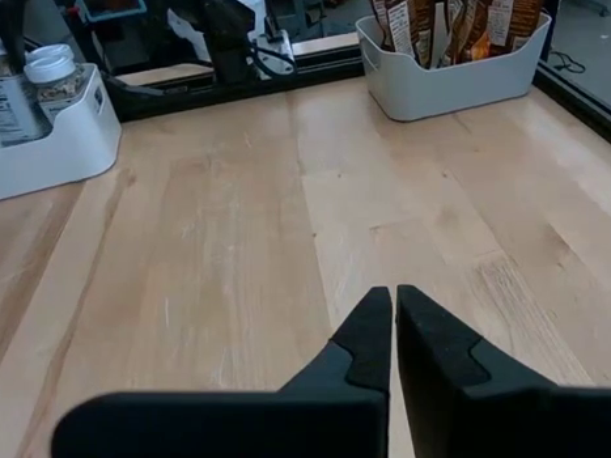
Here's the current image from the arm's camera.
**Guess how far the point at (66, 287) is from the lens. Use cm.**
~36.9 cm.

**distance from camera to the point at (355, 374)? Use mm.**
~62 mm.

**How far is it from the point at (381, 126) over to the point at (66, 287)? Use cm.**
~34.5 cm.

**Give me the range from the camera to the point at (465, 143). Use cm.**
~42.4 cm.

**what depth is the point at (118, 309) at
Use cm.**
~33.9 cm.

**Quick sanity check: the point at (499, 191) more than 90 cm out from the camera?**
No.

